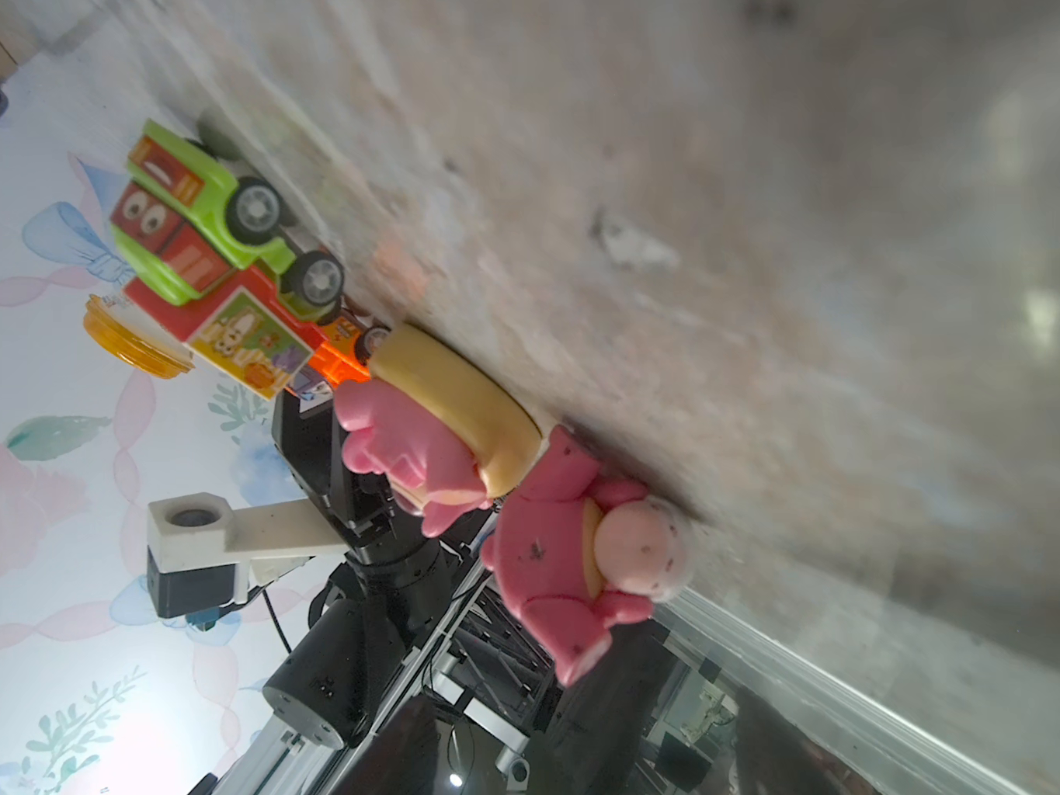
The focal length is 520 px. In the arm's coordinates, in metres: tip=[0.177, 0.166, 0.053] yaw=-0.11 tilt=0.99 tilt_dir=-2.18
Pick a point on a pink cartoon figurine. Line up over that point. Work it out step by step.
Pink cartoon figurine: pixel (589, 543)
Where the gripper would land: (712, 508)
Gap right in the picture: about -0.017 m
Gap up in the picture: about -0.014 m
Picture right, in the arm's axes = (cos(yaw), sin(yaw)) = (cos(-0.11), sin(-0.11)) = (0.994, -0.110)
Picture up, in the arm's axes = (-sin(yaw), cos(yaw)) = (0.110, 0.994)
Move = gap right * picture right + gap up * picture up = -0.017 * (0.994, -0.110) + (-0.014) * (0.110, 0.994) = (-0.018, -0.012) m
Target = tip + move = (0.177, 0.166) + (-0.018, -0.012) = (0.159, 0.154) m
Distance to move = sqrt((-0.018)^2 + (-0.012)^2) = 0.022 m
Already lined up (within 0.02 m)? 0.022 >= 0.02, so no
